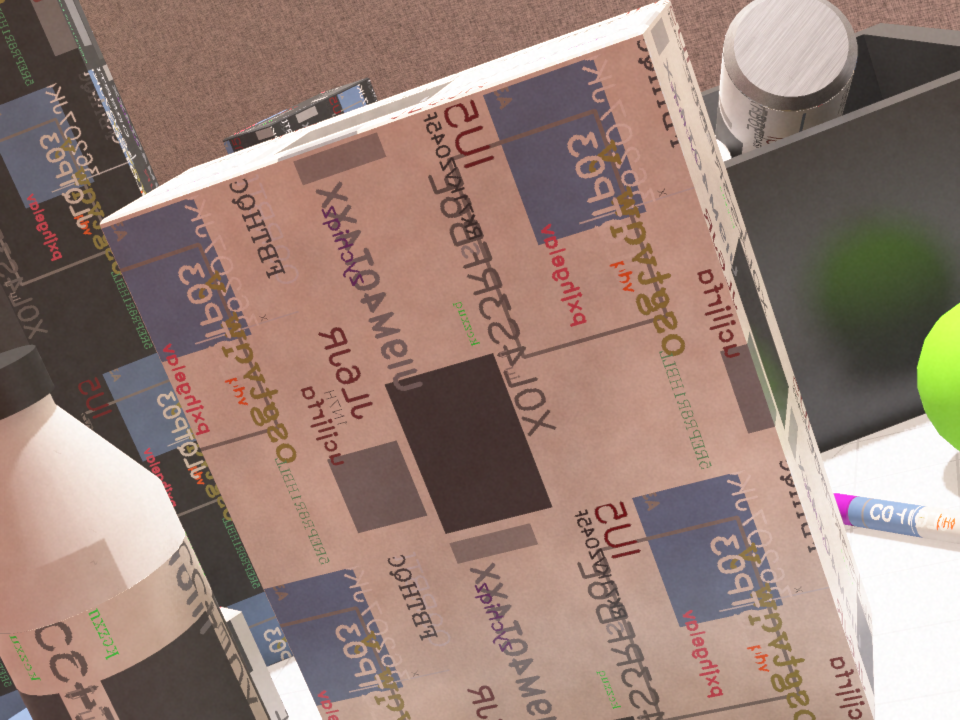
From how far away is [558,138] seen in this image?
1.221ft

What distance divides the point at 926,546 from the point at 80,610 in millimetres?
267

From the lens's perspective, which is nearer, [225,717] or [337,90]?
[225,717]

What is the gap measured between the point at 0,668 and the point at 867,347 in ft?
1.169

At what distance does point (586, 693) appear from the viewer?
426 millimetres

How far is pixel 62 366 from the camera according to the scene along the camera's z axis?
557 millimetres

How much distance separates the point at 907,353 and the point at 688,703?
0.721 feet

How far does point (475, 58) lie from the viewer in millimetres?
3972

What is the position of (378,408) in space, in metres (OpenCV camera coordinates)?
(-0.028, 0.013, 0.409)

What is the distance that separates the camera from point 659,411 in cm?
39.2

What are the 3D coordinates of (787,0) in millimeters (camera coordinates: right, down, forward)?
(124, -145, 608)

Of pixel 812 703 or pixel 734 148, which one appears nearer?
pixel 812 703

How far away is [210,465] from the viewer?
16.83 inches

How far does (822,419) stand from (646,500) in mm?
208

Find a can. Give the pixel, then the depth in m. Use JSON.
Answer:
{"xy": [783, 71], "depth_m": 0.600}

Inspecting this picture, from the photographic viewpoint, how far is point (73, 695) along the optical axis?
0.422 m

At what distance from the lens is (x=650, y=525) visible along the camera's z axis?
0.403m

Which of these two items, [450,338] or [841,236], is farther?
[841,236]
